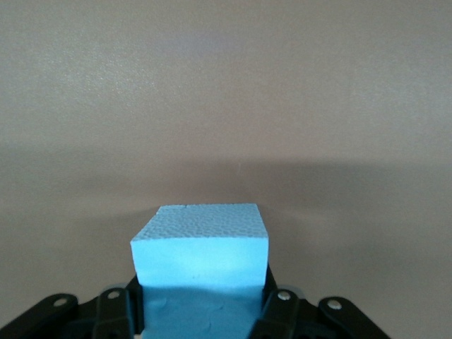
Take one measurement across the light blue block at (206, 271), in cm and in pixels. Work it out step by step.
True span ≈ 5.7 cm
Edges: (136, 271), (265, 271)
Span in pixels = 265 − 136 = 129 px
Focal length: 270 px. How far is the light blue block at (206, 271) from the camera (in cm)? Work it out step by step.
Distance = focal length × true span ÷ span in pixels = 270 × 5.7 ÷ 129 = 11.9 cm
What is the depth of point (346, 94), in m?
0.166
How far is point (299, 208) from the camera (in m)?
0.176
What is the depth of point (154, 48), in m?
0.159
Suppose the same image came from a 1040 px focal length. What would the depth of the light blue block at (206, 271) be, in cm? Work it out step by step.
Distance = focal length × true span ÷ span in pixels = 1040 × 5.7 ÷ 129 = 46.0 cm
